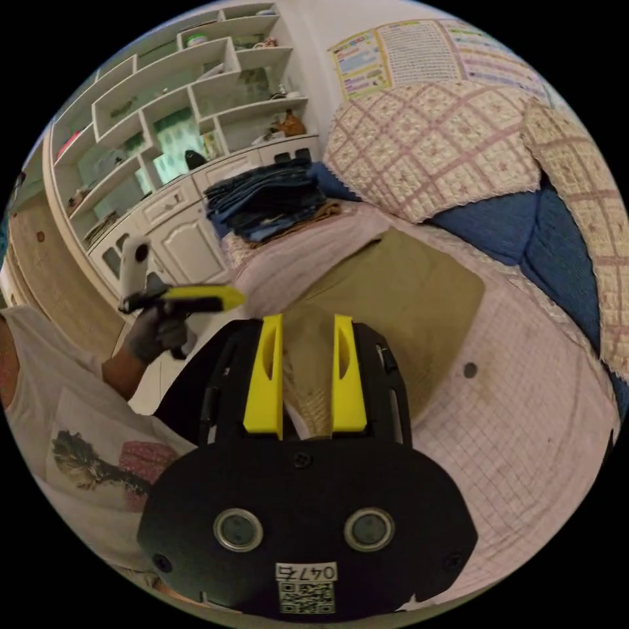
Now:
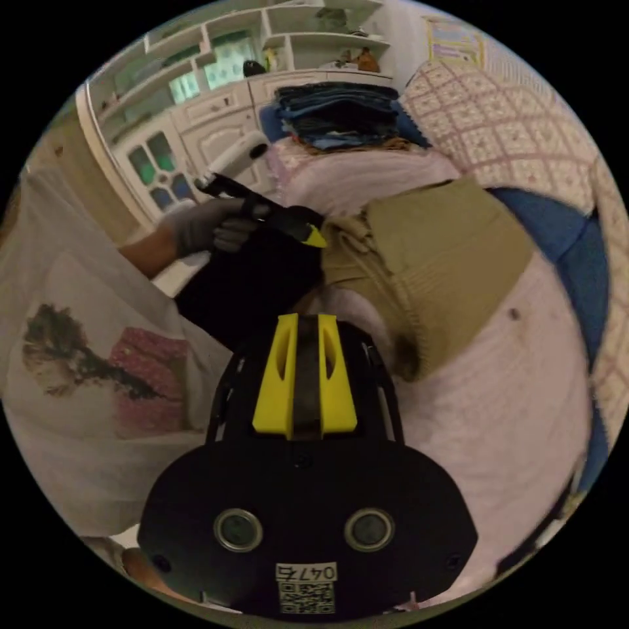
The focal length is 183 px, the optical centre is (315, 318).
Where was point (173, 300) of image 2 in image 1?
[154, 416]
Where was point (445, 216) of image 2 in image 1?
[357, 302]
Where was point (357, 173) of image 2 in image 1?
[286, 265]
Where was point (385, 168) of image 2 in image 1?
[312, 248]
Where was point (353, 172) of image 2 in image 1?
[282, 265]
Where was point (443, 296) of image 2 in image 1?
hidden
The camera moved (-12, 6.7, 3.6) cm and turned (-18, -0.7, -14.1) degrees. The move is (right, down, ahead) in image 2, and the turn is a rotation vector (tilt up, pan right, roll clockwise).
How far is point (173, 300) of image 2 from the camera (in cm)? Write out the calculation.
Same point in image 1: (154, 416)
Lens distortion: too large to triangulate
Depth ≈ 29.2 cm
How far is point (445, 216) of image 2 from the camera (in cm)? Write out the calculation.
Same point in image 1: (357, 302)
Lens distortion: too large to triangulate
Depth ≈ 21.4 cm
